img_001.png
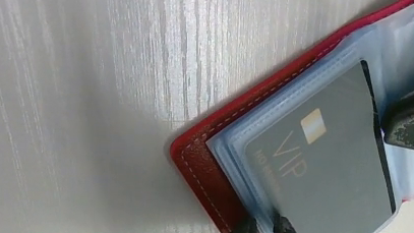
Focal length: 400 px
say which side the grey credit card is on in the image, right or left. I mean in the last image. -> Right
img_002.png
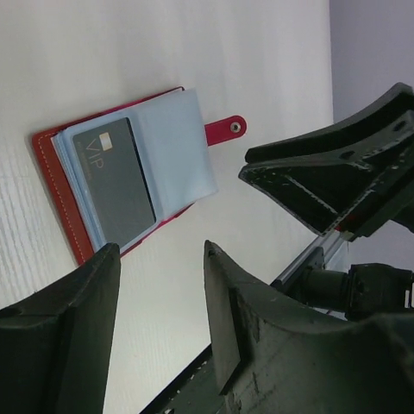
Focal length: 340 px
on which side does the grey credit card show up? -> Left
